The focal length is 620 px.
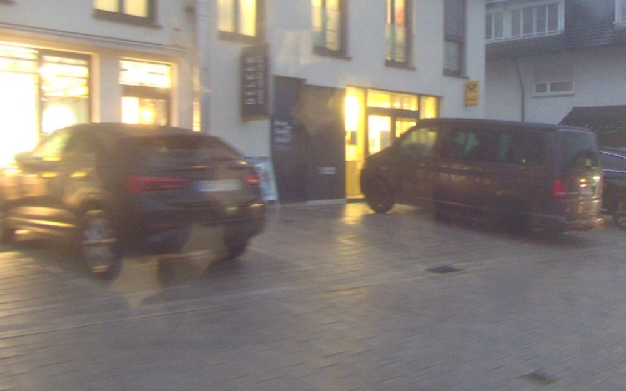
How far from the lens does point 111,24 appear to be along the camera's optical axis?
35.1 ft

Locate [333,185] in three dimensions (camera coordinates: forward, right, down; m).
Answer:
(14.40, 0.47, -0.21)

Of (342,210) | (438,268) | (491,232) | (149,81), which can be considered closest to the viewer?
(438,268)

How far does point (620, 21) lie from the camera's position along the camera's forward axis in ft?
84.2

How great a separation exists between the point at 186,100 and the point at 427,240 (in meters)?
5.32

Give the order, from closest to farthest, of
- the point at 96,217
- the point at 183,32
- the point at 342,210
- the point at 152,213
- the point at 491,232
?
the point at 152,213 → the point at 96,217 → the point at 491,232 → the point at 183,32 → the point at 342,210

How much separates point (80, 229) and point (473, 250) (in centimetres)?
533

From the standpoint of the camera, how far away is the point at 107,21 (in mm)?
10660

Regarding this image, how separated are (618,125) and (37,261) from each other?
2251cm

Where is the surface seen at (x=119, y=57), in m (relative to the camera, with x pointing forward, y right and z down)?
(10.80, -3.35, -2.31)

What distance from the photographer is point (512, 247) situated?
30.9 ft

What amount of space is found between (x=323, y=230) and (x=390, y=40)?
7.66 m

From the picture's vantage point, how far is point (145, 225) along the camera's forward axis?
5891 millimetres

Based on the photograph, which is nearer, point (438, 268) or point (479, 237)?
point (438, 268)

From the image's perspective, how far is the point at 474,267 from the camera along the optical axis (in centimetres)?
760

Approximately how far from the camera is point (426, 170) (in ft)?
38.0

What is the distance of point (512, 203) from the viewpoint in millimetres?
10403

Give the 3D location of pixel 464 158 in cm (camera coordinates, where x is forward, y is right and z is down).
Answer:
(1102, 272, -63)

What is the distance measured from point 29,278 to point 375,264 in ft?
12.3

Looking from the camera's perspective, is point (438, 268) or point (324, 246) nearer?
point (438, 268)

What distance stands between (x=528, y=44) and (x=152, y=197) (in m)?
25.5

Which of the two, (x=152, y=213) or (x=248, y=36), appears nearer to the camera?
(x=152, y=213)

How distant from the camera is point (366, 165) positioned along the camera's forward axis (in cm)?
1290
